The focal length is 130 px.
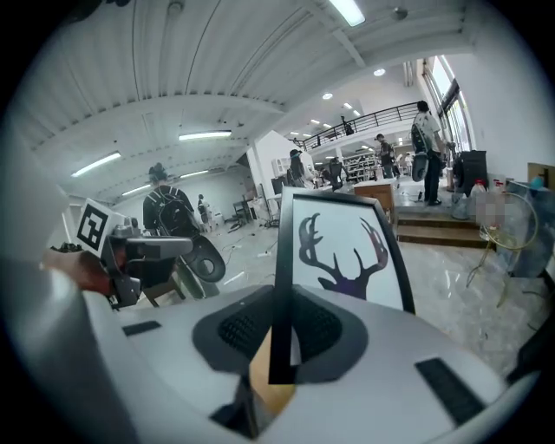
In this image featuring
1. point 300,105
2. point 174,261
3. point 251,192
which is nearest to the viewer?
point 174,261

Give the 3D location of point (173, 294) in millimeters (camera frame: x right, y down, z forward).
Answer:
(-1683, 1145, 1489)

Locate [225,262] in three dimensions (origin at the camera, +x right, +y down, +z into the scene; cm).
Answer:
(-103.9, 77.8, 221.1)

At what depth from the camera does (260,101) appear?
215.6cm

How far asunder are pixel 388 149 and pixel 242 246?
452.4 cm

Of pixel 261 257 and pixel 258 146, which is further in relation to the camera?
pixel 258 146

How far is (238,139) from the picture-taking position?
3765 mm

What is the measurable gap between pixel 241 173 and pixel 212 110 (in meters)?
3.493

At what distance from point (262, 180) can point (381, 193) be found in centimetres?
339.0

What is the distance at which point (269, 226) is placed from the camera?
3.731 meters

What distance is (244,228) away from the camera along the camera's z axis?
424.6 cm

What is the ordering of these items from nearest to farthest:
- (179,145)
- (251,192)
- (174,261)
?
(174,261) < (179,145) < (251,192)

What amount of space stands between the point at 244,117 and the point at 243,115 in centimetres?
10.4

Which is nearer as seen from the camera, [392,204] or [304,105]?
[392,204]

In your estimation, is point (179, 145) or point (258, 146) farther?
point (258, 146)

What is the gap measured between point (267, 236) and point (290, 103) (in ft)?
10.278

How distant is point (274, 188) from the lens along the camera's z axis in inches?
168.35

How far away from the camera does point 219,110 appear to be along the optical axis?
6.809 ft

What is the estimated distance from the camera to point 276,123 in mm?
2935

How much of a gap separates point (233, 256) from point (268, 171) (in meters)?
3.318

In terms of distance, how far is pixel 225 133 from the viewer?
2561 mm

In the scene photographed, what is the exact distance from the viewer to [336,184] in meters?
3.360

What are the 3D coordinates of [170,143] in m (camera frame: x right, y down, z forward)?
(-2.819, -1.911, 2.394)
